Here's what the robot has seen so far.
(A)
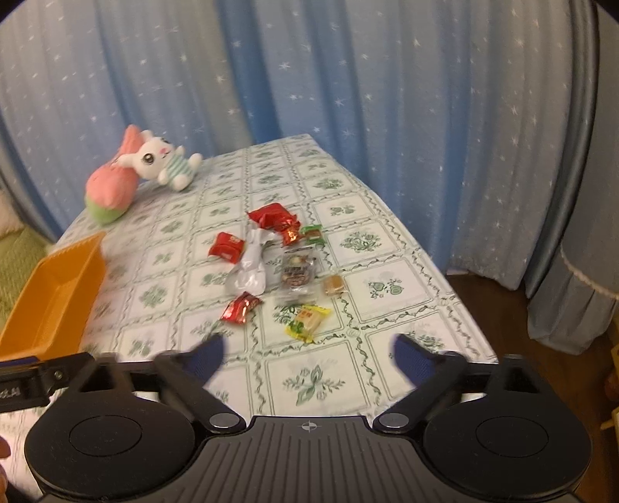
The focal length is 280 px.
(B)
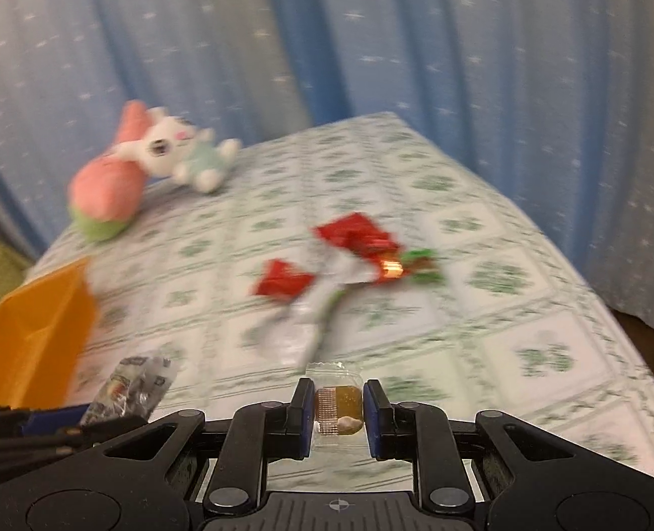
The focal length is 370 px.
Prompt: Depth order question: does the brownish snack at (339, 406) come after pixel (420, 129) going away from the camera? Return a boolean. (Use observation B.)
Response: False

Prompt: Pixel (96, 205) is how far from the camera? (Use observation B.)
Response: About 20.0 in.

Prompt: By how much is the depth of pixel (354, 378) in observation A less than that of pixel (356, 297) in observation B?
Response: 2.9 in.

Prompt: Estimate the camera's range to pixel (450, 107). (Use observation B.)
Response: About 30.1 in.

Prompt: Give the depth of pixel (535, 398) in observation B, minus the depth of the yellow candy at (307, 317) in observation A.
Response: -3.6 in.

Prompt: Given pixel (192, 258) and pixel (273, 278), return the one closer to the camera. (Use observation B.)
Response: Pixel (273, 278).

